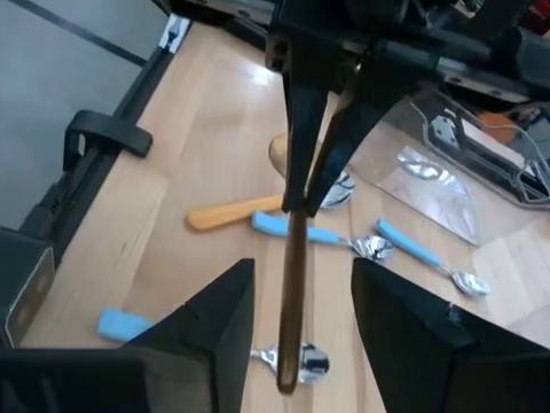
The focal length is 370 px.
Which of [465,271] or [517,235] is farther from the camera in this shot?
[517,235]

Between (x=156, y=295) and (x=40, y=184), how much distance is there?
3.561ft

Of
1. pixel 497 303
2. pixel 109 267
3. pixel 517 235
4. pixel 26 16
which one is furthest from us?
pixel 26 16

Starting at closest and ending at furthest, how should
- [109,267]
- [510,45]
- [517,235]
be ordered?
[510,45], [109,267], [517,235]

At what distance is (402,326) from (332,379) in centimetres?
22.2

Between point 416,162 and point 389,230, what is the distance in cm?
13.9

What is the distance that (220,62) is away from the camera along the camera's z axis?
1.436ft

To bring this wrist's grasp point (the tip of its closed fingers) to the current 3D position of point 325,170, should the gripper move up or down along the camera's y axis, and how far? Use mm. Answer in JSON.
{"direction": "up", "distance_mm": 35}

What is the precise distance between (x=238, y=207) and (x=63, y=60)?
4.936ft

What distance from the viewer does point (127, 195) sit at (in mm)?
273

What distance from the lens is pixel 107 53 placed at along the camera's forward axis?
5.207ft

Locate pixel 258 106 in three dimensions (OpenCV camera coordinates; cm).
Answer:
(-1.9, -11.5, 42.3)

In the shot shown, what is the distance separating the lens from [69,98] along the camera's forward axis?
1351 millimetres

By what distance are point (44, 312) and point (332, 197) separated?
263 mm

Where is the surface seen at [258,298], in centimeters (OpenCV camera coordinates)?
(-1.3, 6.9, 27.8)

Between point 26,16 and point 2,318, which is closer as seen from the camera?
point 2,318

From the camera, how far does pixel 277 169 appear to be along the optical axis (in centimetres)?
37.4

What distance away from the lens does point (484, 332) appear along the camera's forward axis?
64 millimetres

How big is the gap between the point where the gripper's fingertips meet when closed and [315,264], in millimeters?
222

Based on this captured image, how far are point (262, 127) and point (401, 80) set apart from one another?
0.262 meters

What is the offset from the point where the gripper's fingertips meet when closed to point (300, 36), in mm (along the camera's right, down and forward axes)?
(1, -86, 37)

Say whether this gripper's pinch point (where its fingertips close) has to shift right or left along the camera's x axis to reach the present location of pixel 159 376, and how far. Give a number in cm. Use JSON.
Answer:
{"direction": "left", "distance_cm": 2.0}

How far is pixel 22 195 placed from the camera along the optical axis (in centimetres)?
106.3

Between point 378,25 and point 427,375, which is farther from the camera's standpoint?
point 378,25

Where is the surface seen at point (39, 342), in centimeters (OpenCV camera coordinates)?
(-12.6, 7.3, 19.5)

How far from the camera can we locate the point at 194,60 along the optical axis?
0.415 metres

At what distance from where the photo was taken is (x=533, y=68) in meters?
0.145
